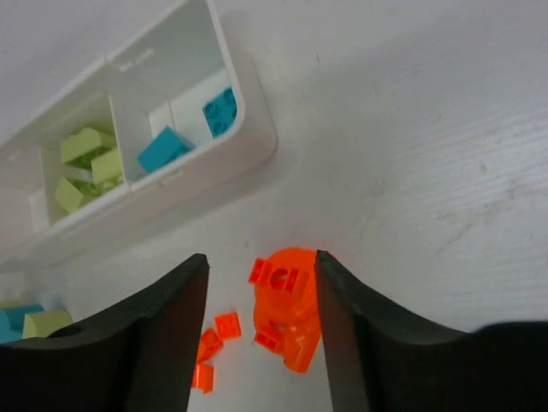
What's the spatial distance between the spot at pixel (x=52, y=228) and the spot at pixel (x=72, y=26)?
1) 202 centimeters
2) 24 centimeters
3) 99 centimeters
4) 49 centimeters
2
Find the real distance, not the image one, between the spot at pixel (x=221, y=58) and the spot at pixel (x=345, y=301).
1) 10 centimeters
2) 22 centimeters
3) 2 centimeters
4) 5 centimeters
2
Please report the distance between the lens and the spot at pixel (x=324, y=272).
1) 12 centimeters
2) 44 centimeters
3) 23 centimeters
1
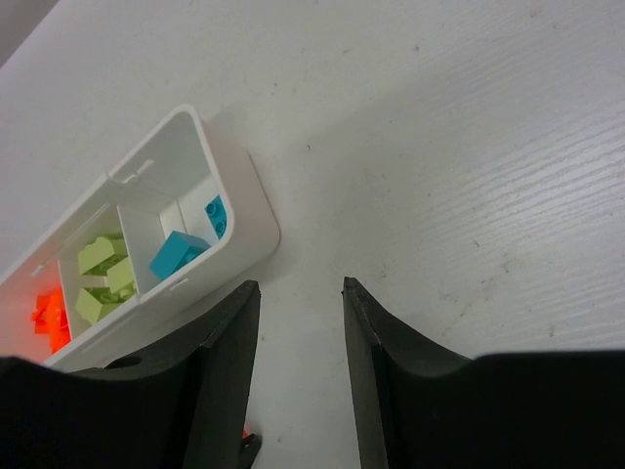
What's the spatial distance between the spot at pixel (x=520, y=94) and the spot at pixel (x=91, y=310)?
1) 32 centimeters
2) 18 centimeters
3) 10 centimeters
1
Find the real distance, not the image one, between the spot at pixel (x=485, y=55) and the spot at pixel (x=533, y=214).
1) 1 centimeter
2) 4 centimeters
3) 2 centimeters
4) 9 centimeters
4
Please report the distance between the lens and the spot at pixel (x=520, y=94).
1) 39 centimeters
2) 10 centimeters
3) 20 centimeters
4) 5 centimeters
3
